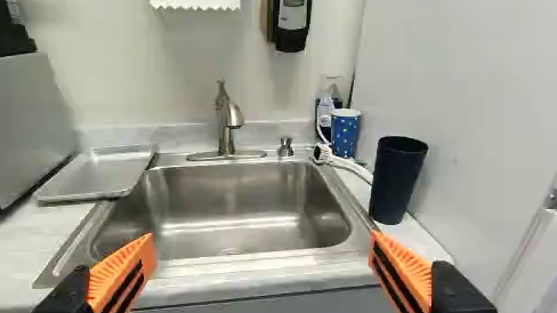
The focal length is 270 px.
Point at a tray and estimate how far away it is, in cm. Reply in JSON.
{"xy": [101, 174], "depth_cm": 77.7}
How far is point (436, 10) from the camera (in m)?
0.501
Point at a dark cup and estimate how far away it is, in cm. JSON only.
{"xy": [400, 154], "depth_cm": 49.5}
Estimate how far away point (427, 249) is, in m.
0.510
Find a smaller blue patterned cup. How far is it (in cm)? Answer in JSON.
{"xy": [346, 119], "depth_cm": 80.2}
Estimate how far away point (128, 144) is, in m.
0.932
